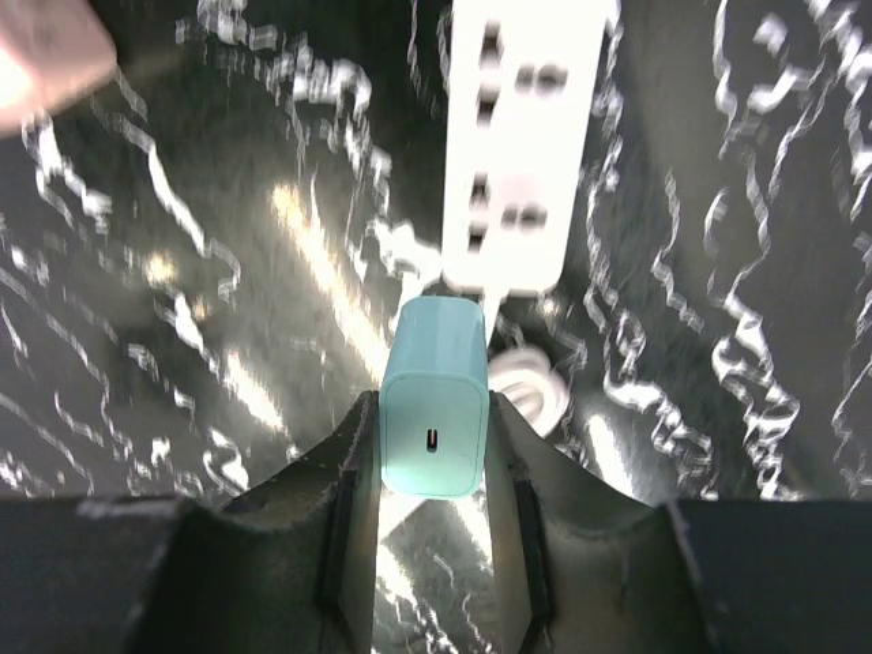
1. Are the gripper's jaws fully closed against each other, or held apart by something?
The jaws are held apart, closed around an object between them.
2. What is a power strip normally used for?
Powering several electrical devices from one outlet
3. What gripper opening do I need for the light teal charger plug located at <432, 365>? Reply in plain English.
Close to 26 millimeters.
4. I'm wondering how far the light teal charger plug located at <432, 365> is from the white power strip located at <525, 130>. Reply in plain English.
That's roughly 105 millimeters.
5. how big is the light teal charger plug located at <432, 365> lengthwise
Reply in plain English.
Roughly 57 millimeters at its longest.
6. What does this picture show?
A gripper holds a light teal, rounded block-shaped plug above a dark marbled surface with a white power strip on it.
